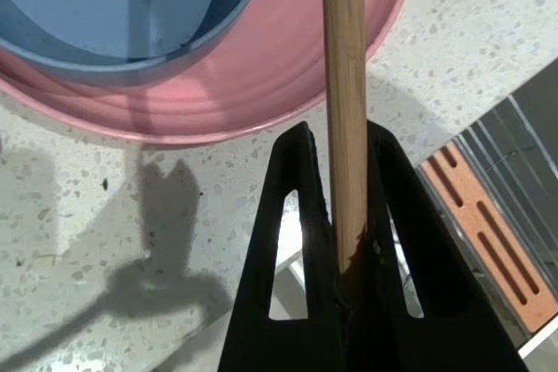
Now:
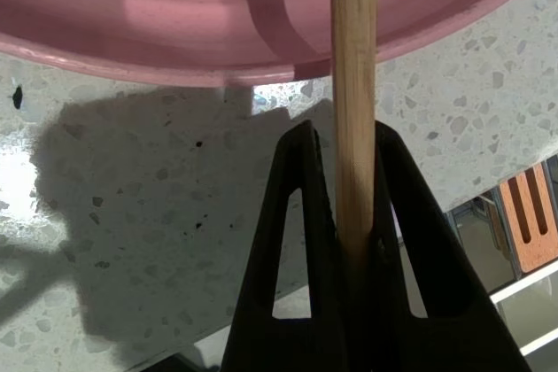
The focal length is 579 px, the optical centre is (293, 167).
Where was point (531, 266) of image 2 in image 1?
[537, 324]
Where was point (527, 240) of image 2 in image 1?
[524, 302]
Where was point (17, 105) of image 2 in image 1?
[105, 189]
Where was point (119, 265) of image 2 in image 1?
[168, 268]
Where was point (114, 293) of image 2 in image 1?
[168, 286]
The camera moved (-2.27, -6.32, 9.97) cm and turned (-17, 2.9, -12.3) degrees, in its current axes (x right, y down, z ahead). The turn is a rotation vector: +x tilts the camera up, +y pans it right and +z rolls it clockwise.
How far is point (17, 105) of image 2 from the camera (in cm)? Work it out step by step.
Match in image 1: (105, 189)
Lens distortion: small
Corrected for the turn = (105, 189) rotated by (17, -2.9, 12.3) degrees = (82, -34)
Disparity in y = -34 - 105 = -139 px
Pixels from centre = -34 - 167 = -201 px
Depth = (focal length * move down - pixels from centre * move ahead) / disparity = (579 * (-6.32) - (-201) * 9.97) / (-139) = (-3659.28 - (-2003.97)) / (-139) = -1655.31 / (-139) = 11.9 cm
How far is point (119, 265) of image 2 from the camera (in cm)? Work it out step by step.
Match in image 1: (168, 268)
Lens distortion: small
Corrected for the turn = (168, 268) rotated by (17, -2.9, 12.3) degrees = (137, 64)
Disparity in y = 64 - 265 = -201 px
Pixels from centre = 64 - 167 = -103 px
Depth = (focal length * move down - pixels from centre * move ahead) / disparity = (579 * (-6.32) - (-103) * 9.97) / (-201) = (-3659.28 - (-1026.91)) / (-201) = -2632.37 / (-201) = 13.1 cm
